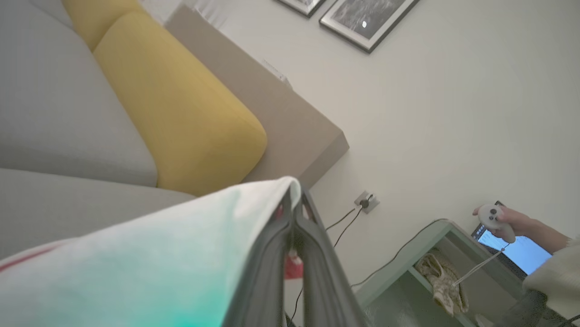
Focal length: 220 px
From where the picture was taken, the surface at (403, 96) is about 107.1 cm away.
From the lens, the surface at (66, 97) is about 67.0 cm away.
From where the picture was taken, the surface at (255, 108) is about 104.8 cm away.
Between the surface at (234, 86) and the surface at (286, 139), the one more in the foreground is the surface at (286, 139).
The distance between the lens and the surface at (47, 87) is 63.1 cm.
